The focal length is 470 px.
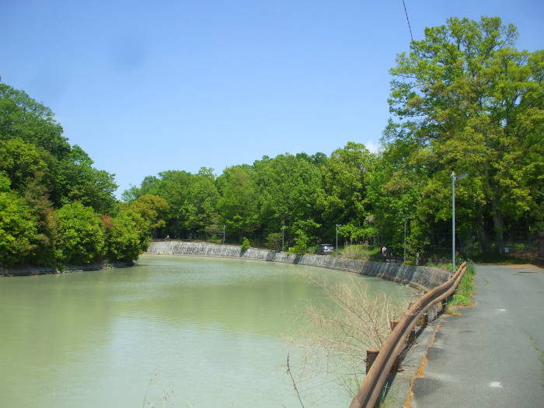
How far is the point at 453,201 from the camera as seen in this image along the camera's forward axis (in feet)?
69.6

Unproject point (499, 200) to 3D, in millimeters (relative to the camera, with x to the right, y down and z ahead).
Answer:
(16842, -230, 34750)

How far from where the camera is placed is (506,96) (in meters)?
34.0

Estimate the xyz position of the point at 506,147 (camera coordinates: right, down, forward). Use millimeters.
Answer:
(16736, -4052, 33500)

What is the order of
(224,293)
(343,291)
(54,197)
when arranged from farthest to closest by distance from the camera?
(54,197) > (224,293) > (343,291)

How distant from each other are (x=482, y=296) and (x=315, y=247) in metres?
52.0

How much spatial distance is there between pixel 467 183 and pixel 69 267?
1496 inches

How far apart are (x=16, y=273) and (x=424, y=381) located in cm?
4219

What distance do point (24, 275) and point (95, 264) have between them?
10641 millimetres

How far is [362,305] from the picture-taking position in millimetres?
8938

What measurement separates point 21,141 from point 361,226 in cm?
4154

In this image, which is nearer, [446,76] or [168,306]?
[168,306]

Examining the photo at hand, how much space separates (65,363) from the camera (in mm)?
13258

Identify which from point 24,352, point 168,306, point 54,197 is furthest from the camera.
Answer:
point 54,197

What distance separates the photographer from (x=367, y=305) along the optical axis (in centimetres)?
872

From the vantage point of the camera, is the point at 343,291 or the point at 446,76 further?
the point at 446,76

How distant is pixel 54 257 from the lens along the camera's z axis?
4494 centimetres

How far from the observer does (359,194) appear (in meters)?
63.3

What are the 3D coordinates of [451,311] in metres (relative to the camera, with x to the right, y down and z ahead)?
(4.63, 2.77, 12.13)

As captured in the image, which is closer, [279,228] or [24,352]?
[24,352]

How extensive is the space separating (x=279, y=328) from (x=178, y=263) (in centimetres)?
5102

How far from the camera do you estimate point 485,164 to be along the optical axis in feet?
110

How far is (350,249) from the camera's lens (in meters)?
54.9
